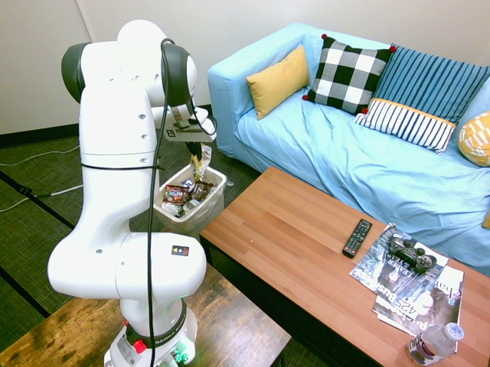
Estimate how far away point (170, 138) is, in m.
1.10
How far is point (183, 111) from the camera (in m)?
0.88
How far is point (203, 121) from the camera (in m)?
0.99
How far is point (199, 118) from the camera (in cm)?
98.3
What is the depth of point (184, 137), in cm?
106.8
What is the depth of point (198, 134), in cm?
103.5
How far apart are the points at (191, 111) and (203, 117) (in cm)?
10.8
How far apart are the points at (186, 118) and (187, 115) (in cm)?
1.1
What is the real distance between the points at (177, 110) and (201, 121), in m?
0.13
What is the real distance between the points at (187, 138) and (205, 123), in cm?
10.3
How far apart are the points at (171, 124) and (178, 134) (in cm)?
17.2
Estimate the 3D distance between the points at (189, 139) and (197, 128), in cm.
8.2
